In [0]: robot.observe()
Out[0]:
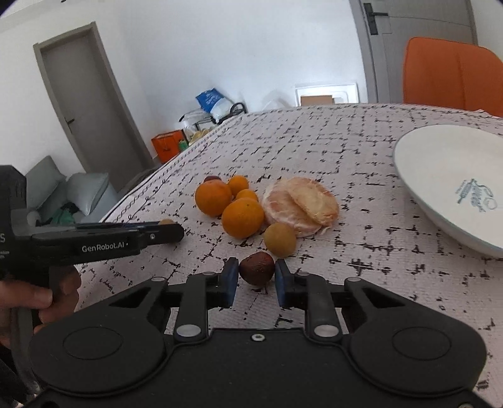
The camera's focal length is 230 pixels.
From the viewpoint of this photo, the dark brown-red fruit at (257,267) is 14 cm away.
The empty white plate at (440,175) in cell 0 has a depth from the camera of 19 cm.
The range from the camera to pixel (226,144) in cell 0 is 42 cm.
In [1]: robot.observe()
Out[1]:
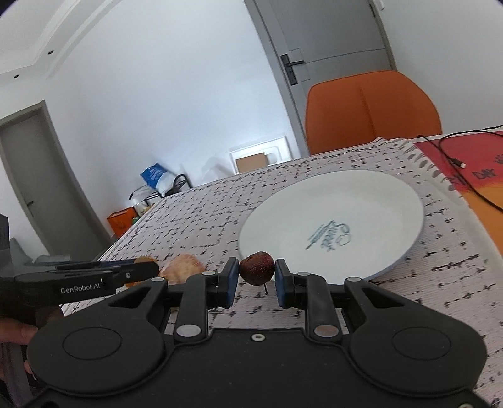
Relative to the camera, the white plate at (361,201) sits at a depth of 28 cm.
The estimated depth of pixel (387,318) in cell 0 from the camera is 6 cm.
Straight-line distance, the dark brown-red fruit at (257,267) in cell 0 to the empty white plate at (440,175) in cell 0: 21 cm.
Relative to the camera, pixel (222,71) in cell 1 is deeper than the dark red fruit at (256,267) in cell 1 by 138 cm.
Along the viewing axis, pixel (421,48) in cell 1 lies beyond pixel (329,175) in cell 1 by 47 cm.
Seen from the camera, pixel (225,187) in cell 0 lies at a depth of 25 cm.
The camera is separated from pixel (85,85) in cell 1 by 169 cm.
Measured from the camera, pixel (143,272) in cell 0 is 21 cm away.
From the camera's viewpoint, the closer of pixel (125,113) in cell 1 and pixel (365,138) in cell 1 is pixel (365,138) in cell 1.
